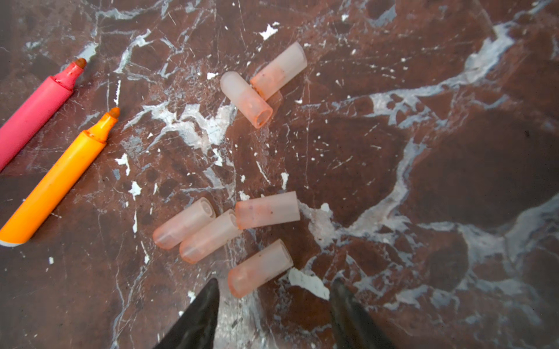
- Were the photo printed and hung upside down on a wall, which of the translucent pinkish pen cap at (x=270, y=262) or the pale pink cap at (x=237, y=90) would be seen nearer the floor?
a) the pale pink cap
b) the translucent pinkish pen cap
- a
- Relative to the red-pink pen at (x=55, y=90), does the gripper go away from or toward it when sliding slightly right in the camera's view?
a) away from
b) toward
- a
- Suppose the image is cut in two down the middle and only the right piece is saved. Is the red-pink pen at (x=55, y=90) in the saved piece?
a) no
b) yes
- a
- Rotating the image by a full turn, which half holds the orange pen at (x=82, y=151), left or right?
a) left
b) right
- a
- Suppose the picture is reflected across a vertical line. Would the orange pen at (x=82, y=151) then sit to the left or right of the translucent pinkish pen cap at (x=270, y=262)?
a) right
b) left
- a
